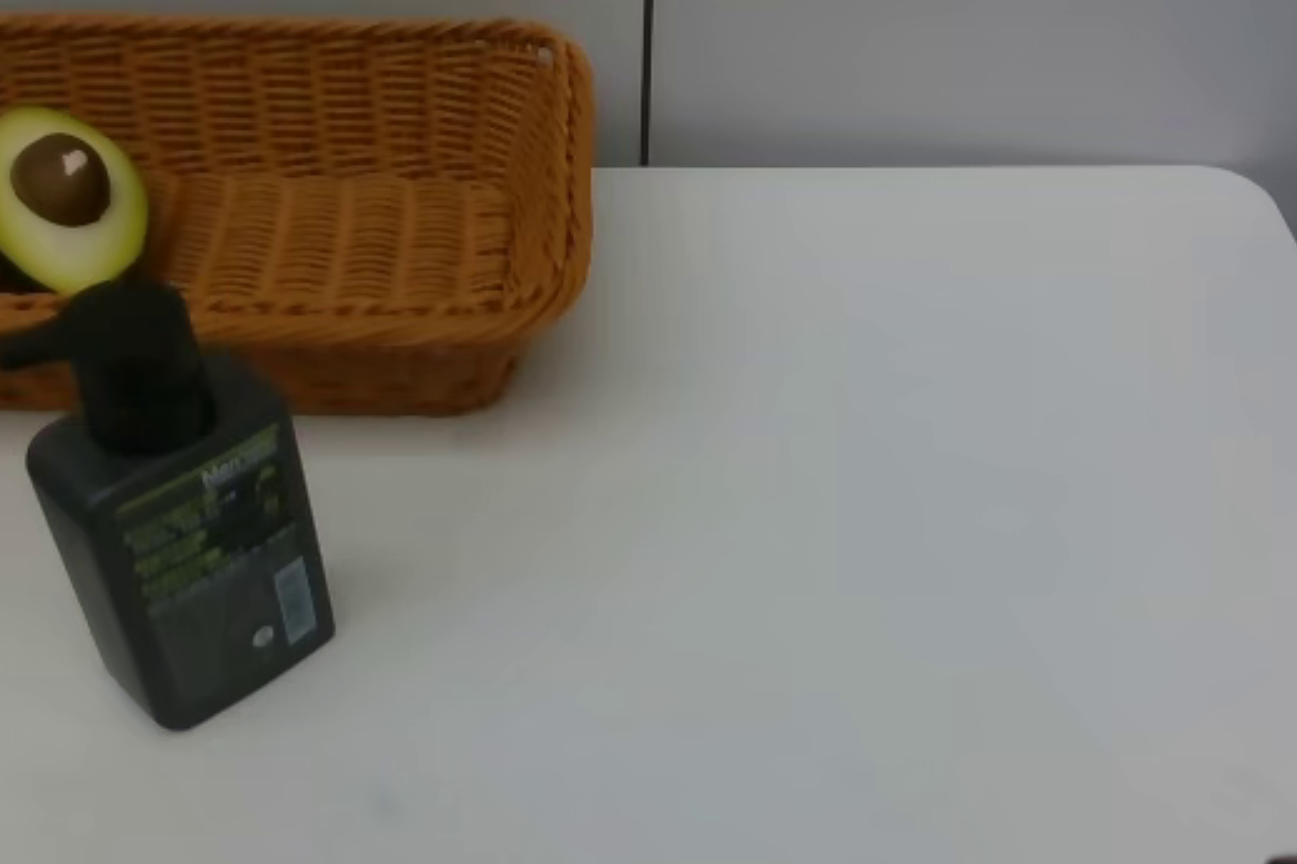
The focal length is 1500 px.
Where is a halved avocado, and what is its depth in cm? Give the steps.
Location: (56, 191)
Edges: (2, 252), (112, 143)
Size in pixels = √((112 − 2)² + (252 − 143)²) = 155 px
True size ≈ 6.1 cm
Depth = focal length × true size ÷ size in pixels = 1500 × 6.1 ÷ 155 = 59.0 cm
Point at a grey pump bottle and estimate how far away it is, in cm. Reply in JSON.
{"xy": [184, 542], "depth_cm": 40.7}
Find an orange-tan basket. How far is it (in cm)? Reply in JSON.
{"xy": [381, 356], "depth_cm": 51.3}
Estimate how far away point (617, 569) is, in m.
0.50
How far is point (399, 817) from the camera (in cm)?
43.6
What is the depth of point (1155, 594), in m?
0.50
